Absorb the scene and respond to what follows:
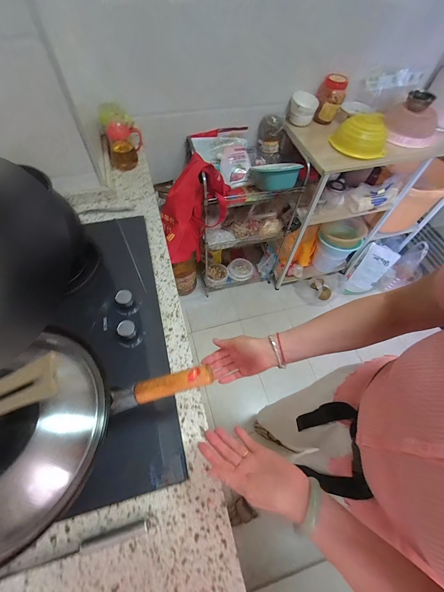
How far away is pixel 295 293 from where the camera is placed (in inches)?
65.07

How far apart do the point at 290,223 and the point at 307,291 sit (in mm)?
519

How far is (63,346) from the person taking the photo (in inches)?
18.32

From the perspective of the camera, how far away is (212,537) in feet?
1.421

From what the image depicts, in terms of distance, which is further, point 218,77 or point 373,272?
point 373,272

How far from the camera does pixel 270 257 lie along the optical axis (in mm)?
1652

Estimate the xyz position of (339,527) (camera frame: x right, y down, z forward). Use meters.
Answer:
(0.143, 0.283, 0.299)

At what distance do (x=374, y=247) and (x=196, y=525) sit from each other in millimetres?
1556

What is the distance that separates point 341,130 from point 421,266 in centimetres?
104.5

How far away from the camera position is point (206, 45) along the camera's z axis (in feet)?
3.425

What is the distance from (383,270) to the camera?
148.0cm

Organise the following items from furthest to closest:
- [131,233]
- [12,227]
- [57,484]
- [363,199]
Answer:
[363,199] → [131,233] → [12,227] → [57,484]

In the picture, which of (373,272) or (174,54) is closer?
(174,54)

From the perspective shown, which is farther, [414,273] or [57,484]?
[414,273]

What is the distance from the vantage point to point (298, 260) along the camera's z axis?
5.572ft

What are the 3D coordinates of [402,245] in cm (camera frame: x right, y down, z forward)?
(118.3, -32.9, 167.4)

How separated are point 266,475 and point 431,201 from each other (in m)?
1.668

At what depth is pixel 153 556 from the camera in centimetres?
41.8

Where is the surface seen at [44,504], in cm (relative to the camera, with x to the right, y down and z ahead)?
(-28.1, 33.0, 38.8)

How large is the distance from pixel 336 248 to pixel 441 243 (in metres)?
0.791

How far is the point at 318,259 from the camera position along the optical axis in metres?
1.650

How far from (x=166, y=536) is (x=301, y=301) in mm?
1422

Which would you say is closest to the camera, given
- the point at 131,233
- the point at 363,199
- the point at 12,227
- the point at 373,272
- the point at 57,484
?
the point at 57,484
